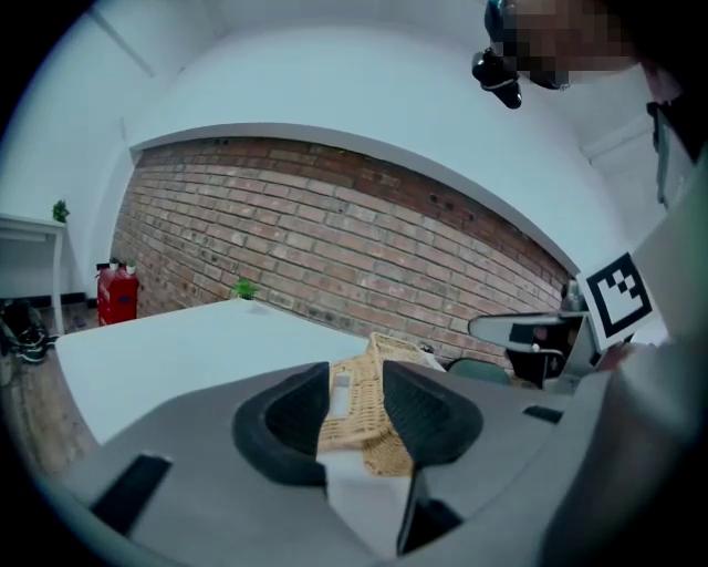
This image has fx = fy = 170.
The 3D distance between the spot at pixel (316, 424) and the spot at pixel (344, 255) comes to fifty-four centimetres.
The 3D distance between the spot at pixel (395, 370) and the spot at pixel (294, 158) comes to seventy-nine centimetres.
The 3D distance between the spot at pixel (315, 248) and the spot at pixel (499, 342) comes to fifty-seven centimetres.
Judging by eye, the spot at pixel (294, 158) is fifty-eight centimetres from the camera.
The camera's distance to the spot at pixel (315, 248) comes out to fifty-nine centimetres.
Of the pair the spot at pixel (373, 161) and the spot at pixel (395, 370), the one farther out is the spot at pixel (373, 161).
